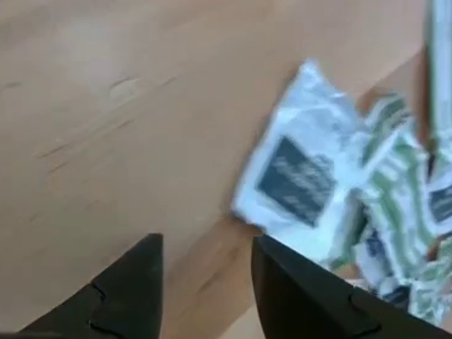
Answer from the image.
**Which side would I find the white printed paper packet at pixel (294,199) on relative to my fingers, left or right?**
Right.

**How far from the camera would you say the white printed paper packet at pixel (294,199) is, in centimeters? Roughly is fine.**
Approximately 13 cm.

